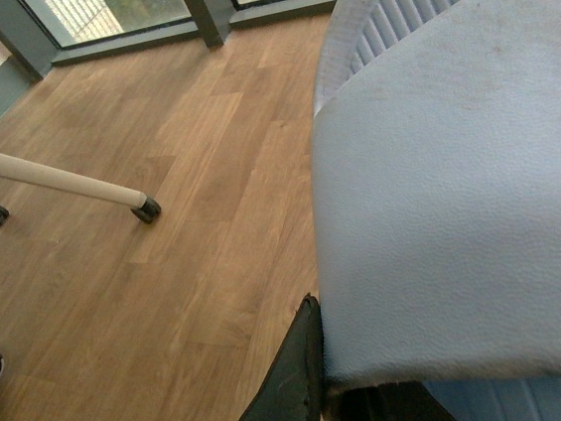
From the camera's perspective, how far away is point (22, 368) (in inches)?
27.75

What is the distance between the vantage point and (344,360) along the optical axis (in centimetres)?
6.9

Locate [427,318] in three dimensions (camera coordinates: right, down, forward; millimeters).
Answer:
(23, 17, 62)

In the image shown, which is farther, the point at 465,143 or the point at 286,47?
the point at 286,47

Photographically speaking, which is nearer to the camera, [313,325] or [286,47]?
[313,325]

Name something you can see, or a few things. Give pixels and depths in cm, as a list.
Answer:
- black caster [146,209]: 79.2 cm
- blue slipper [469,181]: 6.3 cm

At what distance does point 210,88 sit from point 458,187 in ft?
3.656

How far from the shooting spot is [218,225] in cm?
75.5

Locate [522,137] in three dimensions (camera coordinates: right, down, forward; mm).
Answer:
(40, -12, 64)

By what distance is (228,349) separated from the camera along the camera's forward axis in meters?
0.580

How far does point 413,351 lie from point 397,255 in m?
0.016

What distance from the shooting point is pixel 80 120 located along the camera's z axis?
1.247 m

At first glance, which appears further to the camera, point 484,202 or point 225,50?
point 225,50

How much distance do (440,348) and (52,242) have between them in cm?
101.0

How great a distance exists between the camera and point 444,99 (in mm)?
74

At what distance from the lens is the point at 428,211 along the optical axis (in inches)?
2.57

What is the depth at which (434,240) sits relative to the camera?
0.208 feet

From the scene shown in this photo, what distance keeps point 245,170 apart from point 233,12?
66.7cm
